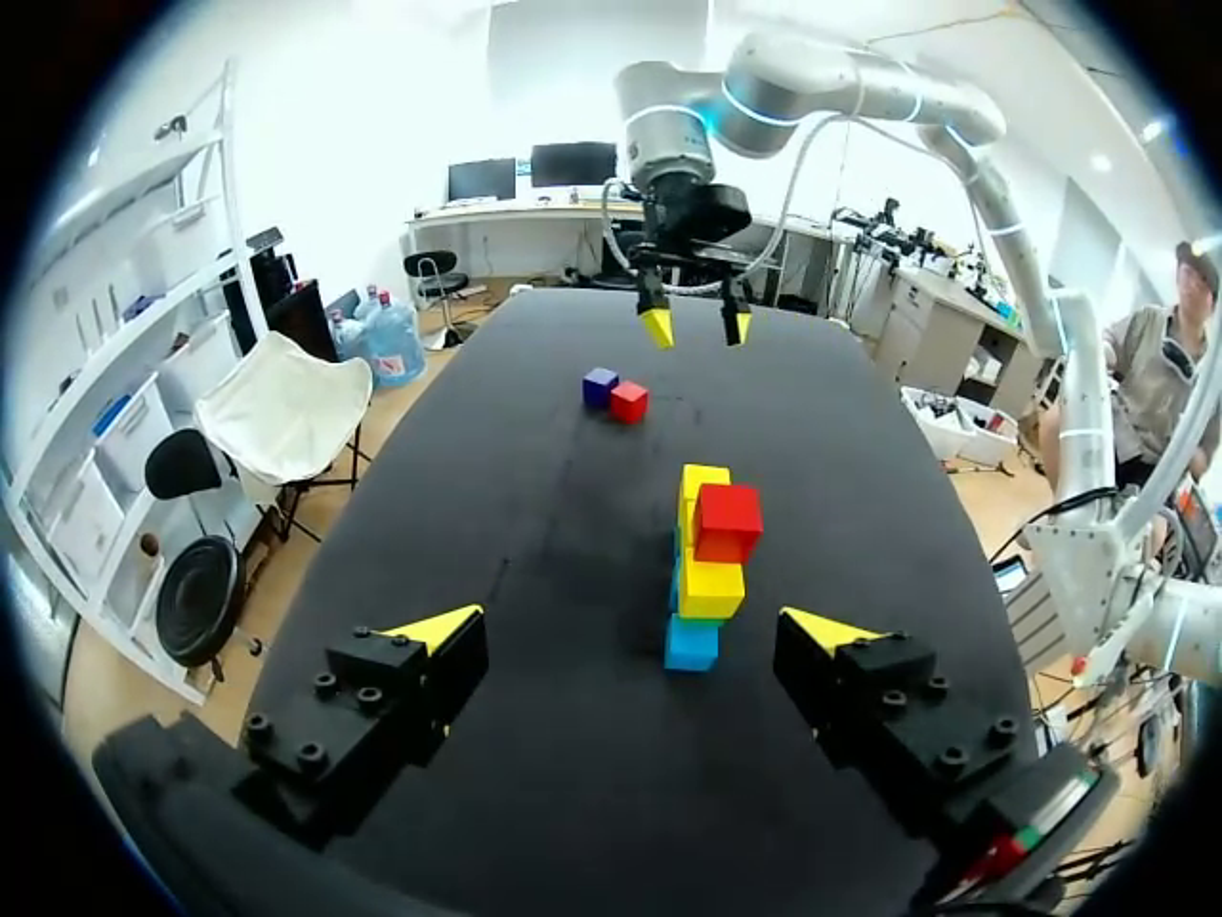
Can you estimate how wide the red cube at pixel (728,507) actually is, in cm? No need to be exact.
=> 4 cm.
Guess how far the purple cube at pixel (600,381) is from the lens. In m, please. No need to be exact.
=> 0.44 m.
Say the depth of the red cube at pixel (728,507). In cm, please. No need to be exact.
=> 20 cm.
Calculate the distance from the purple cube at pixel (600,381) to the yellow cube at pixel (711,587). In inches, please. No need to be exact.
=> 12 in.
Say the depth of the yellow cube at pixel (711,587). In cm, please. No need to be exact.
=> 20 cm.
